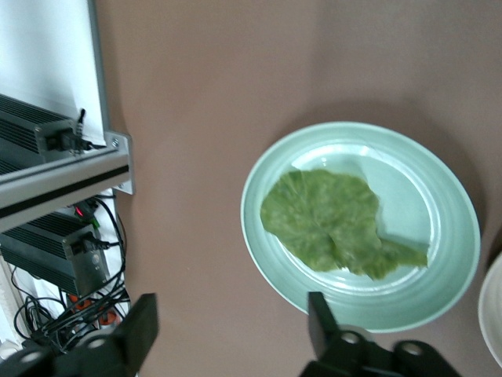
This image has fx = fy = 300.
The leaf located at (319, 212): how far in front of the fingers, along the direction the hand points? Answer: 11.2 cm.
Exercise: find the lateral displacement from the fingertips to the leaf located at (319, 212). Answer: Right: 7.2 cm.
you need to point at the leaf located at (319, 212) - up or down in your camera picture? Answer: Up.
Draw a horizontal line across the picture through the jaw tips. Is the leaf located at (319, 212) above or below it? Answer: Above.
